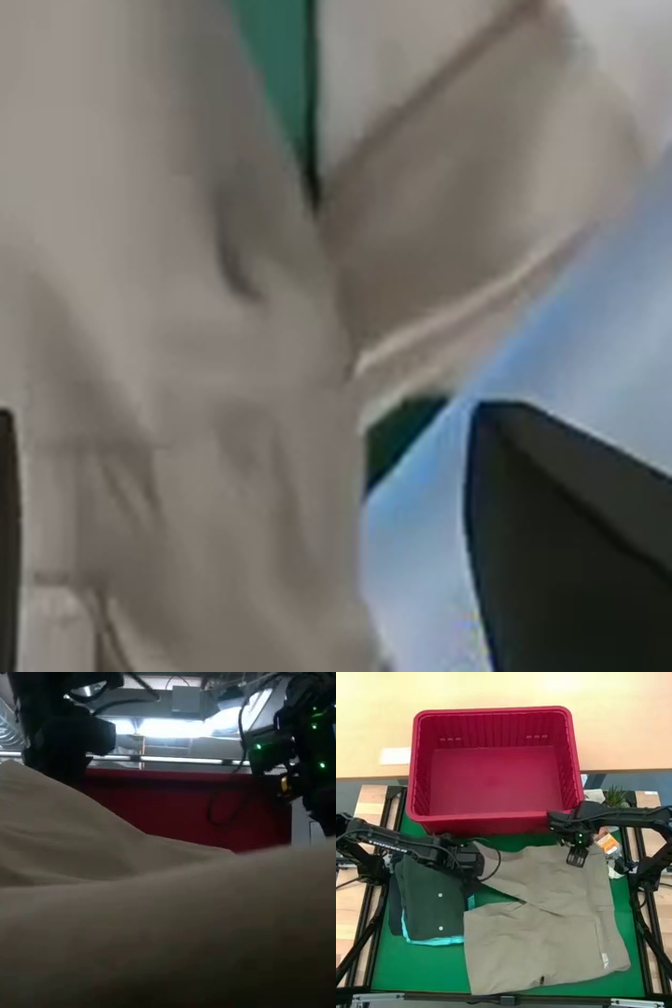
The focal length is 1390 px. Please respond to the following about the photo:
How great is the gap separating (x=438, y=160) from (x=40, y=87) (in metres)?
0.050

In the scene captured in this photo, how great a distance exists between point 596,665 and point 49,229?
0.283 ft

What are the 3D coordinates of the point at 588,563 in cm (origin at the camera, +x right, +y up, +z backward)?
(1.5, -1.4, -8.8)

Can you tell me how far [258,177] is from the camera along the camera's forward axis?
0.160 meters

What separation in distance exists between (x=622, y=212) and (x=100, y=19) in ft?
0.220

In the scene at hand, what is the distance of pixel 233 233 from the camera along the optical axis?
0.521ft

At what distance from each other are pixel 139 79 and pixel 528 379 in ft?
0.192

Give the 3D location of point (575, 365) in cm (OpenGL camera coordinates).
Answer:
(2.7, -0.3, -16.9)

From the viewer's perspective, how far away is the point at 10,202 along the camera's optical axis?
0.497 ft

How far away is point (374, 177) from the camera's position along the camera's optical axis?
17.0 centimetres

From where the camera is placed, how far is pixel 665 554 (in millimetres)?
84

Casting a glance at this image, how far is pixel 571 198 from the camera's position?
17.1 cm

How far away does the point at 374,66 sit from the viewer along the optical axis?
165 mm

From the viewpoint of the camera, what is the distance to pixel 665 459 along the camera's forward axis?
0.535ft

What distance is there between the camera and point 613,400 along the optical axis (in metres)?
0.166

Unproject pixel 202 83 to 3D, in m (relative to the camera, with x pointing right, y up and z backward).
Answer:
(-0.015, 0.028, -0.153)
